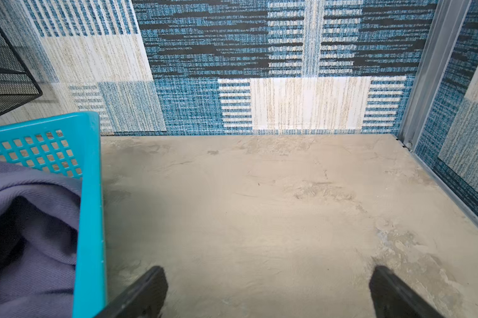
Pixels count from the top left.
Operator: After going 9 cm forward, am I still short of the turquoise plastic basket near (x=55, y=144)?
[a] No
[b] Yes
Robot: [b] Yes
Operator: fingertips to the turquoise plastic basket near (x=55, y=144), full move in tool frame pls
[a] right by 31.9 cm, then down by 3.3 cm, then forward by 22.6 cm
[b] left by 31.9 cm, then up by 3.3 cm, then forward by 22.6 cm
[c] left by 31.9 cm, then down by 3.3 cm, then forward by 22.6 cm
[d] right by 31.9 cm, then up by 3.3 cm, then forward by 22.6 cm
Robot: [c] left by 31.9 cm, then down by 3.3 cm, then forward by 22.6 cm
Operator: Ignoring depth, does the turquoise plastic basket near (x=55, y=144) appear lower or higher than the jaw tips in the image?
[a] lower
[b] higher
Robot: [b] higher
